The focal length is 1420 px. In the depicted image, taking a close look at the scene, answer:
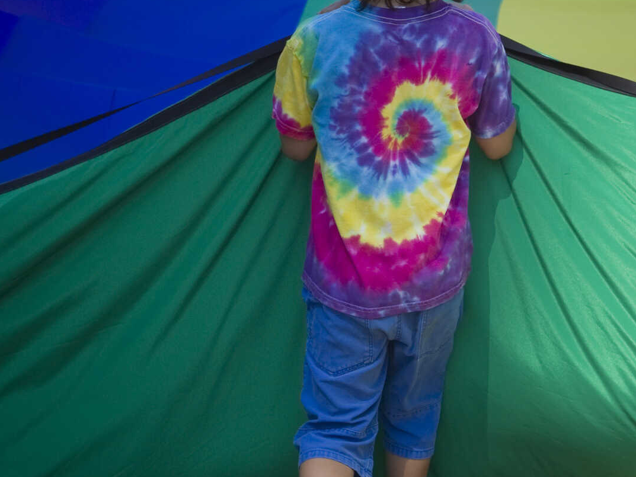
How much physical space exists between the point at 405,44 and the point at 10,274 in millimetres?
1068

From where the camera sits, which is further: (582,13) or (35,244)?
(582,13)

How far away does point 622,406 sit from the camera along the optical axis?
3289 millimetres

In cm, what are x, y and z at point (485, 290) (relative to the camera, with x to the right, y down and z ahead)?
(40, 12, 337)

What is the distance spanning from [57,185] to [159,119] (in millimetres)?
276

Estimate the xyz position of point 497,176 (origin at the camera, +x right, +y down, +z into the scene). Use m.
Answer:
(0.43, -0.15, 3.37)

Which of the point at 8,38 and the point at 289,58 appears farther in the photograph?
the point at 8,38

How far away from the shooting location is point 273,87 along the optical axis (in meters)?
3.27

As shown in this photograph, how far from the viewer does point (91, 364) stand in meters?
3.34

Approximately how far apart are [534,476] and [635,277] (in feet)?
1.79

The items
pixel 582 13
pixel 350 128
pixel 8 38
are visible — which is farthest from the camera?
pixel 582 13

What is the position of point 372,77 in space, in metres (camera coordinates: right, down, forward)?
(0.11, -0.32, 2.87)

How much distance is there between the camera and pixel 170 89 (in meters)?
3.39

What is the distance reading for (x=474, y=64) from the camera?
2.94 meters

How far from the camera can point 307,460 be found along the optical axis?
3023 millimetres

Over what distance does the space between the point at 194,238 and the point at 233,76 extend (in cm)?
39

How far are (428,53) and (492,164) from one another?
557mm

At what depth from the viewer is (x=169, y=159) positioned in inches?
130

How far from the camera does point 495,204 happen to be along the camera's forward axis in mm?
3368

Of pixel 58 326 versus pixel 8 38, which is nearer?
pixel 58 326

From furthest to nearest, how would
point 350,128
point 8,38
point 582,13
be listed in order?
point 582,13 > point 8,38 > point 350,128

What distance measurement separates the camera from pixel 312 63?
290 centimetres

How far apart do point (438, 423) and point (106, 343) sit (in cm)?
79
